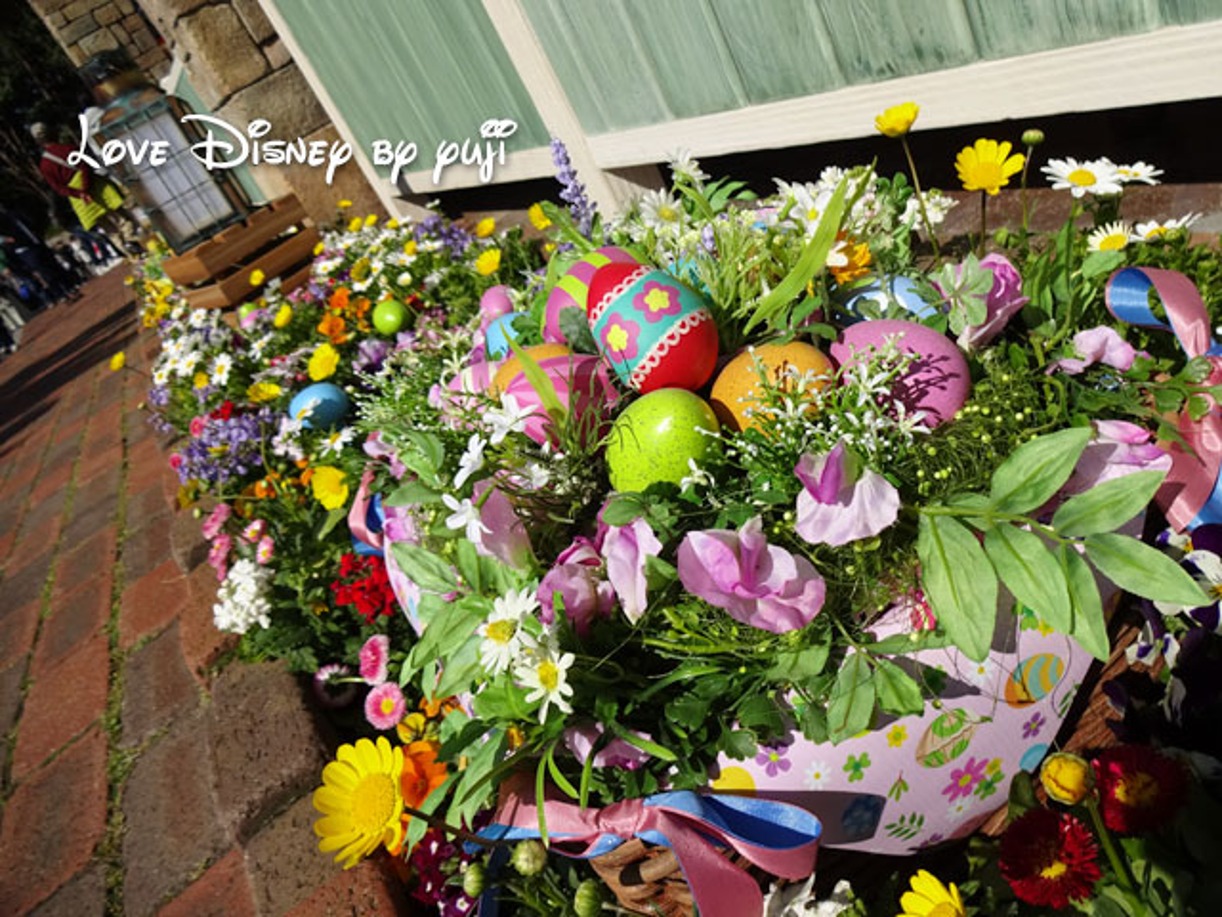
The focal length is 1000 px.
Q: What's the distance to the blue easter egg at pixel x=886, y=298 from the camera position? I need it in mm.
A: 440
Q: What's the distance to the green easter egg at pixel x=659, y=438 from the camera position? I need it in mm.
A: 393
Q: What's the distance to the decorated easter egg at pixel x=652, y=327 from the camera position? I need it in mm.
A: 419
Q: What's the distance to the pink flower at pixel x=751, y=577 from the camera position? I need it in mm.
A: 331
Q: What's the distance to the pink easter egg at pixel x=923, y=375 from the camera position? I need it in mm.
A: 385
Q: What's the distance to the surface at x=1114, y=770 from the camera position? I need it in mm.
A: 332
